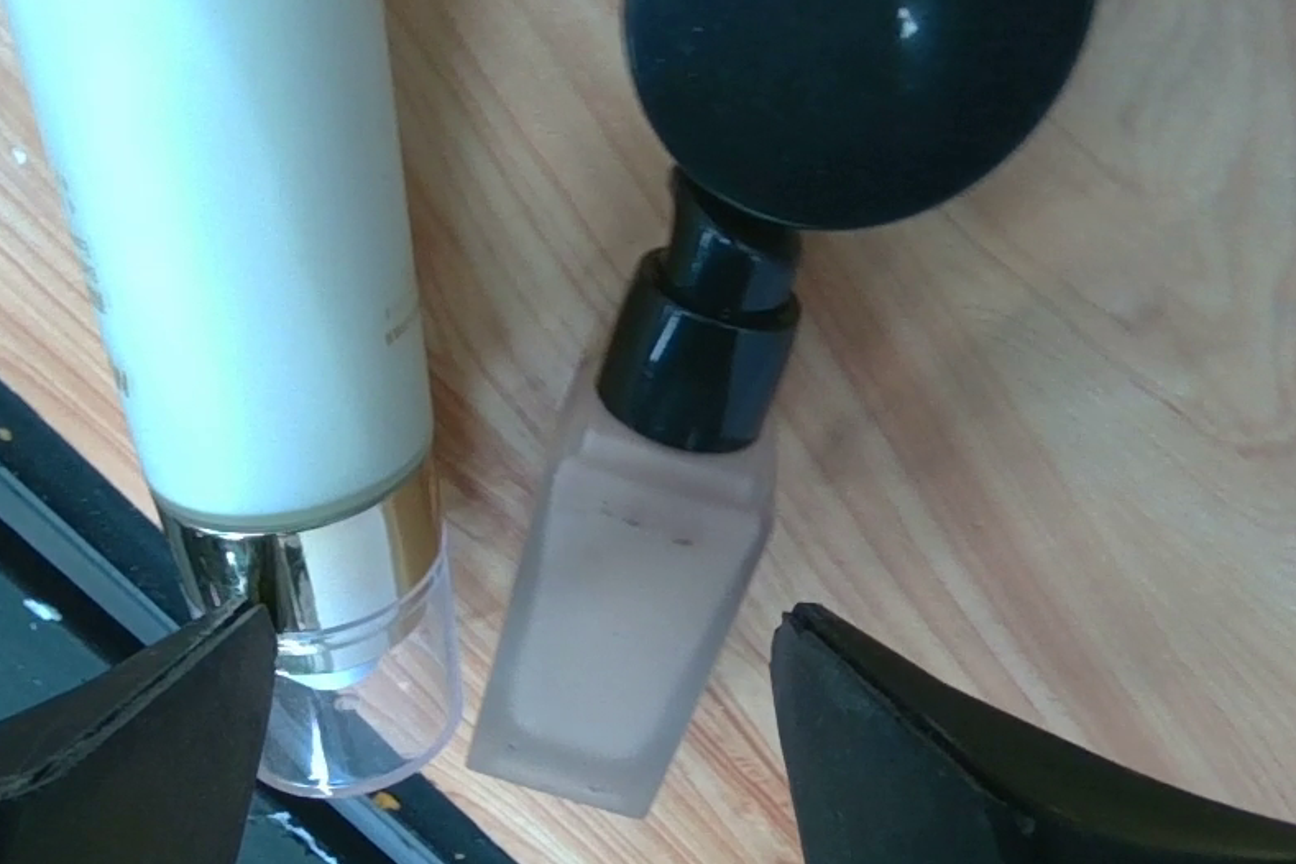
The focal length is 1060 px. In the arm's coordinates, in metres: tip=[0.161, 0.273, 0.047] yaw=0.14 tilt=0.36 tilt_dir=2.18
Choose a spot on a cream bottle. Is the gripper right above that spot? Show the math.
Cream bottle: at (194, 12)
Going straight down, the gripper lands at: (521, 595)
Offset right in the picture: about -0.030 m
Offset up in the picture: about 0.079 m
Picture right, in the arm's axes = (cos(yaw), sin(yaw)) = (cos(0.14), sin(0.14)) = (0.990, 0.140)
Picture up, in the arm's axes = (-sin(yaw), cos(yaw)) = (-0.140, 0.990)
Move = offset right * picture right + offset up * picture up = -0.030 * (0.990, 0.140) + 0.079 * (-0.140, 0.990) = (-0.041, 0.074) m
Target = tip + move = (0.161, 0.273) + (-0.041, 0.074) = (0.120, 0.347) m
Distance to move = sqrt((-0.041)^2 + 0.074^2) = 0.085 m
Lined up (within 0.02 m)? 0.085 >= 0.02, so no
